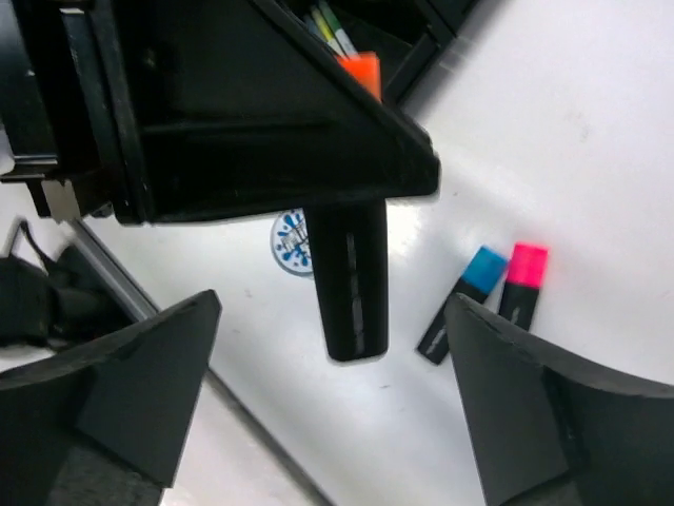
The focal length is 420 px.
> Estimate depth: the spot at pixel (292, 470).
~0.374 meters
> Estimate depth: the spot at pixel (185, 349).
~0.124 meters
> Estimate depth: the spot at pixel (445, 300).
~0.343 meters
> Estimate depth: the spot at pixel (568, 265).
~0.326 meters
> Estimate depth: the spot at pixel (634, 237).
~0.313 meters
